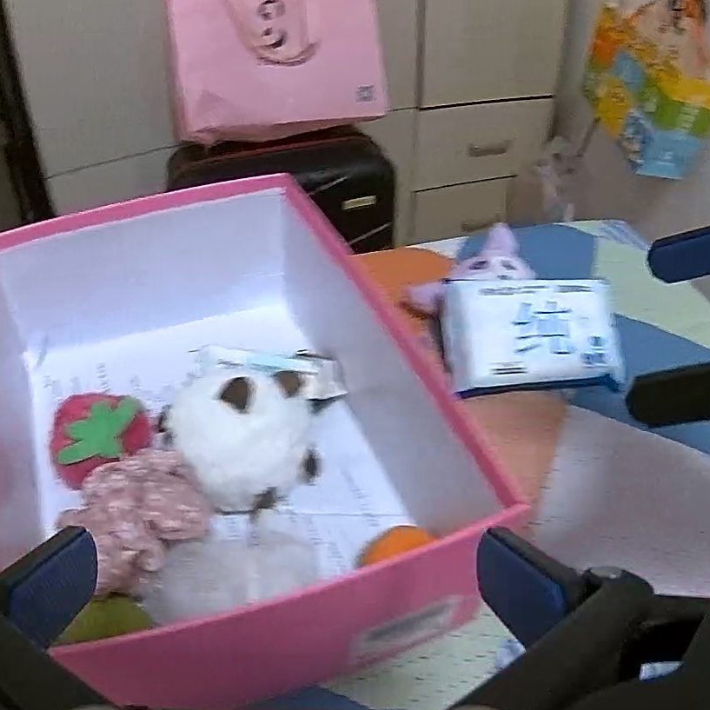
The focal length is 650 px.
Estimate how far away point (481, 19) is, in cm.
103.8
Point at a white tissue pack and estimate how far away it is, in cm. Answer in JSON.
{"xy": [534, 338], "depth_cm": 40.7}
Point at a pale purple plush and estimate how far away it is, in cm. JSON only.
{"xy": [500, 264], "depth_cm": 45.7}
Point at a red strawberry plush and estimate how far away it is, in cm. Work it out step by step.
Position in the image: (100, 429)
Edges: (50, 456), (141, 401)
Span in pixels = √((141 - 50)² + (456 - 401)²) = 106 px
Physical span ≈ 6.1 cm
Distance from the camera = focal length · physical span / span in pixels = 650 · 6.1 / 106 = 37.4 cm
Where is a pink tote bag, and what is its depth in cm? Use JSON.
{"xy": [274, 47], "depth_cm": 87.6}
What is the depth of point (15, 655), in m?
0.073
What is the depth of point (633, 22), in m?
0.804
